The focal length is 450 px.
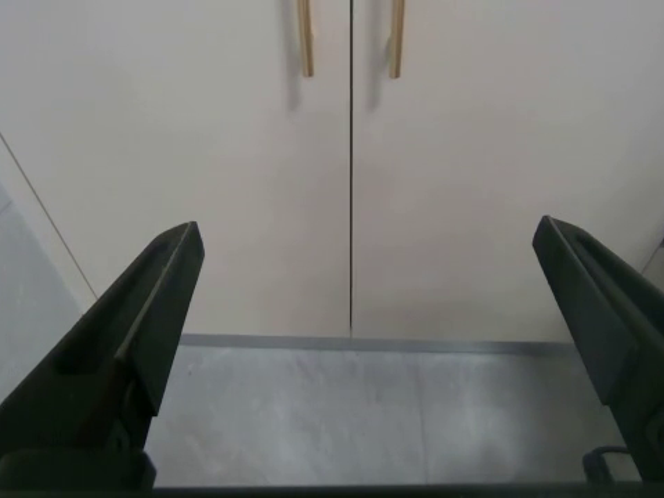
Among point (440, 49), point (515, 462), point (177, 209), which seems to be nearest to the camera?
point (440, 49)

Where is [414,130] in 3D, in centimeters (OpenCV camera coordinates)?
(9.0, -13.0, 49.4)

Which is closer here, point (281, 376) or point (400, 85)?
point (400, 85)

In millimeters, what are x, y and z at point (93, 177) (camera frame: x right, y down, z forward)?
(-289, -86, 546)

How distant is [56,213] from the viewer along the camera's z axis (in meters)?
0.587

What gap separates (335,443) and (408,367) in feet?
0.677

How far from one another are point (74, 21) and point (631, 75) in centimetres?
54.0

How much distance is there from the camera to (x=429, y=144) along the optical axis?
505 millimetres

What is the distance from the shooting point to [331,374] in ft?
2.851

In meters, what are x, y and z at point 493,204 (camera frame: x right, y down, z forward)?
(0.202, -0.056, 0.564)

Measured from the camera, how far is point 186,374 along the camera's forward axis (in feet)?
2.857

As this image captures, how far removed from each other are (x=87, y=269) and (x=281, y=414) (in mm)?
410

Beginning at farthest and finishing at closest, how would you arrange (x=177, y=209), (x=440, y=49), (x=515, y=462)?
(x=515, y=462) > (x=177, y=209) > (x=440, y=49)

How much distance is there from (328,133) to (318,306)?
1.027 feet

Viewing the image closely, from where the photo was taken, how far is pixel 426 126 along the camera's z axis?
0.490m

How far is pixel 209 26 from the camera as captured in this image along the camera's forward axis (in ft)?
1.383

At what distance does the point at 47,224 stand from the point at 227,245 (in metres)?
0.238

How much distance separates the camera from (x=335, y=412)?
0.814 m

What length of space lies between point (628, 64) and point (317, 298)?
489 millimetres

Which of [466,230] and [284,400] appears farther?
[284,400]

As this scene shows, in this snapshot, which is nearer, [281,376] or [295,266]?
[295,266]

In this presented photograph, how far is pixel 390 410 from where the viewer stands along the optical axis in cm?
81.3

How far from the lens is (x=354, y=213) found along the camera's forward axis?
581mm
